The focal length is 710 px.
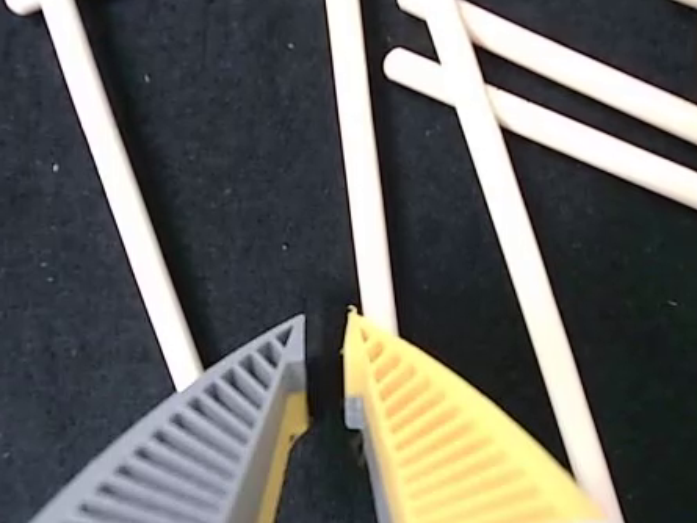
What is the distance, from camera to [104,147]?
125 millimetres

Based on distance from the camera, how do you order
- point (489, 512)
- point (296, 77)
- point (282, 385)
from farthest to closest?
point (296, 77), point (282, 385), point (489, 512)

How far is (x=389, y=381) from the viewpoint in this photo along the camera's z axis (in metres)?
0.105

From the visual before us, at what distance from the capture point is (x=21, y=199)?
134mm

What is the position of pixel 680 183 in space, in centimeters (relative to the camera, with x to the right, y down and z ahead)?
(5.5, -1.3, 11.8)

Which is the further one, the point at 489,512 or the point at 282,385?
the point at 282,385

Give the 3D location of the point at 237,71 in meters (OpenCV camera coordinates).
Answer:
(-0.020, -0.035, 0.129)

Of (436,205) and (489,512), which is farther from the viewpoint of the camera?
(436,205)

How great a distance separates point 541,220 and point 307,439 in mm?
57

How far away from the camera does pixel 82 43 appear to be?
0.125 meters

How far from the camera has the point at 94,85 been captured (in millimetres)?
125

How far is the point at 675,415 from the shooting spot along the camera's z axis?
0.402 feet

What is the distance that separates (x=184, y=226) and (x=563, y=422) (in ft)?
0.244

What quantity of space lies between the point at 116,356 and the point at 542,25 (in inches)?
3.82

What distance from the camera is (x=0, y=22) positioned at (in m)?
0.133

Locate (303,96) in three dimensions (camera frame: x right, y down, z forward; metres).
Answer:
(-0.008, -0.030, 0.127)

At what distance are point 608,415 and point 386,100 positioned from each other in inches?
2.63

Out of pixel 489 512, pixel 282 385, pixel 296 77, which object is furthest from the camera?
pixel 296 77

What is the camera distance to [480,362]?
0.126m

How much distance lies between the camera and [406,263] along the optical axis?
12.6 centimetres

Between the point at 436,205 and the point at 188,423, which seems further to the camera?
the point at 436,205

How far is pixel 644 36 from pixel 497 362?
6.1 centimetres

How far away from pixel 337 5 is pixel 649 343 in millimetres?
78
